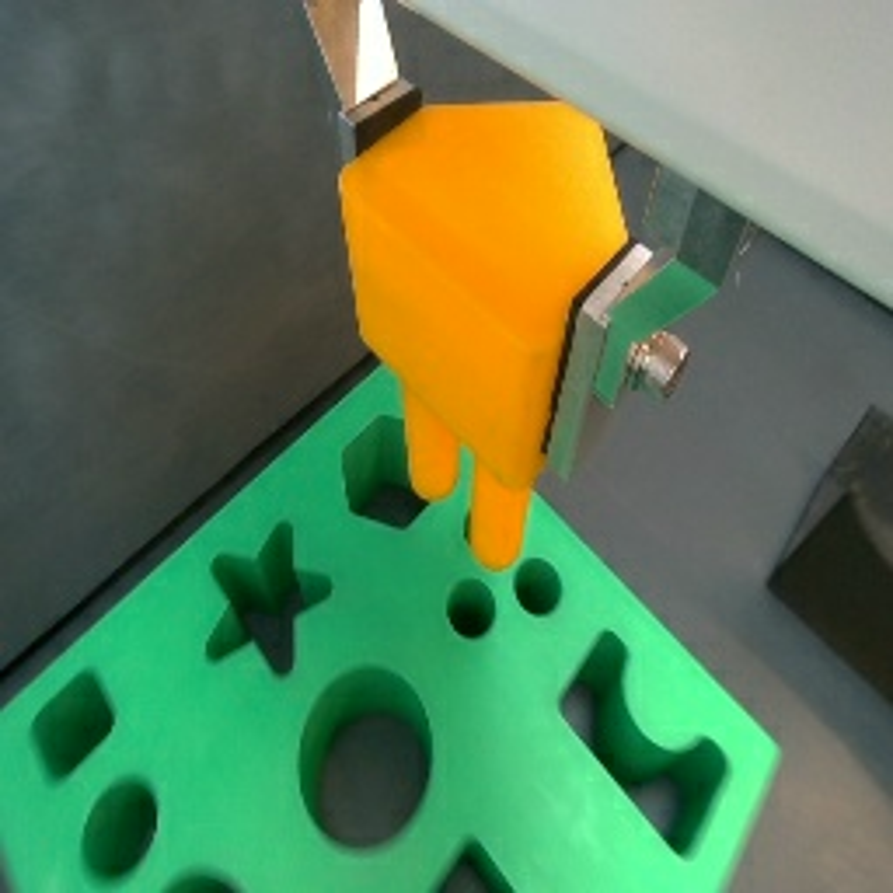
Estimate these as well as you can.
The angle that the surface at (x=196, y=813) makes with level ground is 1°.
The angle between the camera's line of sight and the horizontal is 53°.
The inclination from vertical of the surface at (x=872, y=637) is 0°.
